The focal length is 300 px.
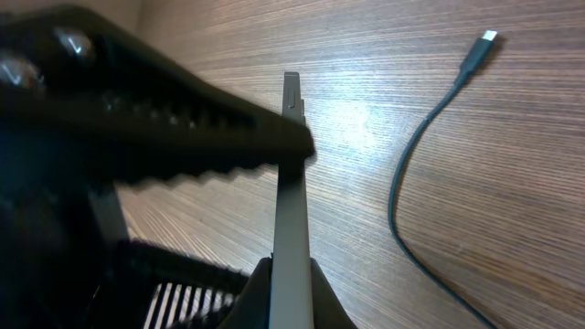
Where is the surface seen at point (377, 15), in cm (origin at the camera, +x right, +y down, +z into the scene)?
(8.2, -13.8, 27.5)

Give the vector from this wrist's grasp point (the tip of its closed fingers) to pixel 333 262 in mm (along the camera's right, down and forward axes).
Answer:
(41, 57, 181)

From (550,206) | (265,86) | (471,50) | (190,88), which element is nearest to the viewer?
(190,88)

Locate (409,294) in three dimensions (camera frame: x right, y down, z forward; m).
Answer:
(0.093, 0.102, 0.229)

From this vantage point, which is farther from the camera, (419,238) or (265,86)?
(265,86)

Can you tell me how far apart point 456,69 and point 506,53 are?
0.032 m

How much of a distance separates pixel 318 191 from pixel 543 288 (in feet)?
0.585

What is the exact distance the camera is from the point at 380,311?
0.242 meters

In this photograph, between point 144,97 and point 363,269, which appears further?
point 363,269

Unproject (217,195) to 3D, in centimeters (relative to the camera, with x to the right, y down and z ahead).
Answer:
(-9.8, 4.3, 40.4)

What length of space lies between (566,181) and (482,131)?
2.19 inches

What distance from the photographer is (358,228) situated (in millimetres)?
263

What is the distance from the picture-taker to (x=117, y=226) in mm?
138

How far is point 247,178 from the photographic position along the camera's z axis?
36.6cm

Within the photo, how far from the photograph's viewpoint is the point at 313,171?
302mm

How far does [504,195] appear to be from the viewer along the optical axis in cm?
19.7

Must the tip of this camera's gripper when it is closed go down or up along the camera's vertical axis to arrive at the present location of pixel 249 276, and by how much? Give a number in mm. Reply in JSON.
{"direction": "down", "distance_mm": 18}

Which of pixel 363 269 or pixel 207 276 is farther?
pixel 363 269

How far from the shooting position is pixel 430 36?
242mm

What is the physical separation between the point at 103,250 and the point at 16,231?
4.1 centimetres

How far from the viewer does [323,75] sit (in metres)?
0.309

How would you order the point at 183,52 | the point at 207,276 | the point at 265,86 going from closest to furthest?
the point at 207,276 → the point at 265,86 → the point at 183,52

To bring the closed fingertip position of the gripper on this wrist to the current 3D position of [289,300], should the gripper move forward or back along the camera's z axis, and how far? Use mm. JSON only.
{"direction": "back", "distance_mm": 30}

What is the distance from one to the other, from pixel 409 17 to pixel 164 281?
0.270 meters

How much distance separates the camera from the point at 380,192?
0.254 m

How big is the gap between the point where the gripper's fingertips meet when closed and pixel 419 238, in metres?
0.170

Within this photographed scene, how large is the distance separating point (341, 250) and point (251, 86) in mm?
232
